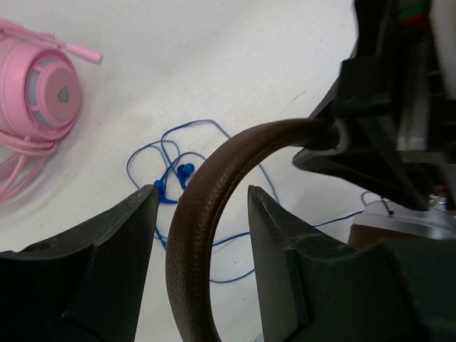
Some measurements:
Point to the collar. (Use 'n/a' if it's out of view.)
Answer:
n/a
